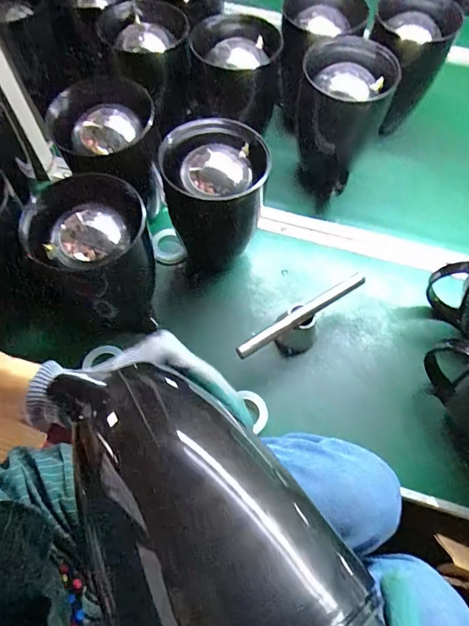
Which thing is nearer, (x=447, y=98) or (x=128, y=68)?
(x=128, y=68)

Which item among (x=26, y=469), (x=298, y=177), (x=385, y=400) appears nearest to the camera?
(x=26, y=469)

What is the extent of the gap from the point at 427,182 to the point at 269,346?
0.743 metres

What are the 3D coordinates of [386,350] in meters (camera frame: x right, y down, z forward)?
(0.216, 0.053, 0.584)

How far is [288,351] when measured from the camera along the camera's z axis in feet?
1.876

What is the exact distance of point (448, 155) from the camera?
0.989m

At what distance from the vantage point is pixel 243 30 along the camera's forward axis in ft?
2.114

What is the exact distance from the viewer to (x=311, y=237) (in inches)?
26.15

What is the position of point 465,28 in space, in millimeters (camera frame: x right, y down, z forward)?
(598, -735, 1068)

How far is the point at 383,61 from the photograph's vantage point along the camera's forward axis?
0.551m

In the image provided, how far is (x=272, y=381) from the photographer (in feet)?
1.861

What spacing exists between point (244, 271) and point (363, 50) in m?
0.403

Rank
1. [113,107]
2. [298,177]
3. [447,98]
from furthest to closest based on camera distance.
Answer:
[447,98]
[298,177]
[113,107]

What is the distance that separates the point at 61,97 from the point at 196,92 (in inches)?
9.53

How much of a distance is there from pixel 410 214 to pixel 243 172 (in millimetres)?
737

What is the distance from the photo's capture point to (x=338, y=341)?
58.1 cm

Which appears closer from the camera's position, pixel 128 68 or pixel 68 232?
pixel 68 232

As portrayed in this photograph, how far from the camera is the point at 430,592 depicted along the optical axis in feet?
1.108

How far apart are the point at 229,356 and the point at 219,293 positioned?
0.326ft

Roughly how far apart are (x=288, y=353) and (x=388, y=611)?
37.8 cm

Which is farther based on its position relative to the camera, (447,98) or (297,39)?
(447,98)

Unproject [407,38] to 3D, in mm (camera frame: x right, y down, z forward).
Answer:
(275, -438, 658)

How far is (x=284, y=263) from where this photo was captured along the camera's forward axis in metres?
0.632
